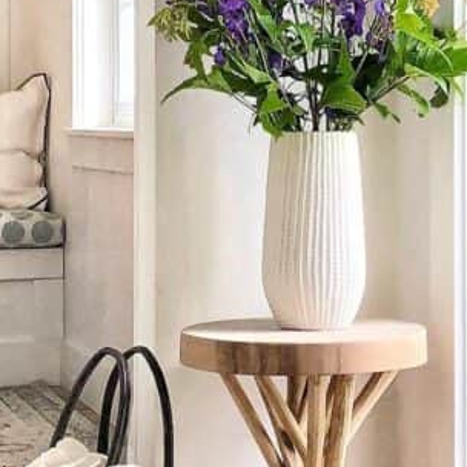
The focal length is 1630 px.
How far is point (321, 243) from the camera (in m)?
2.48
